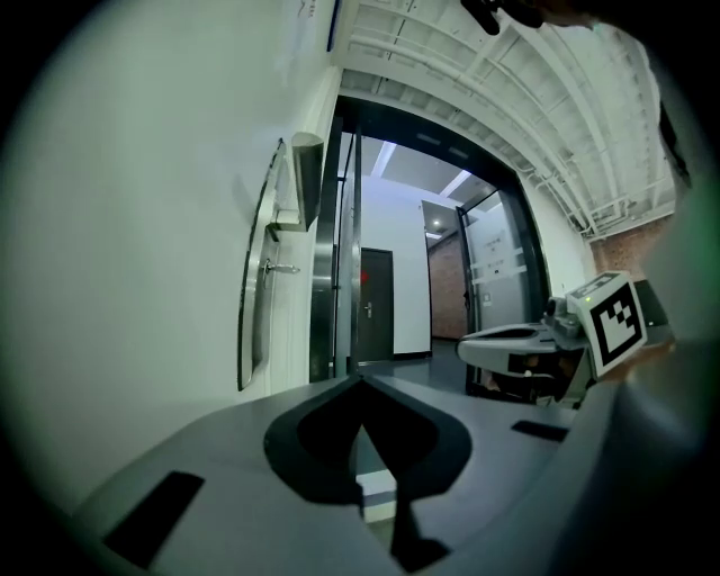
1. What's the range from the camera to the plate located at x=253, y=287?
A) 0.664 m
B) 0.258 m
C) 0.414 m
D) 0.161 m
D)
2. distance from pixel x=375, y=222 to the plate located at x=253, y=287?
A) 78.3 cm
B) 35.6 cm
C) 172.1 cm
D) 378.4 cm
D)
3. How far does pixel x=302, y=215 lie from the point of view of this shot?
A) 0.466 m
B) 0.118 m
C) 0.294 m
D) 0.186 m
D)
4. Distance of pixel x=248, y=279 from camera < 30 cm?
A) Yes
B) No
A)
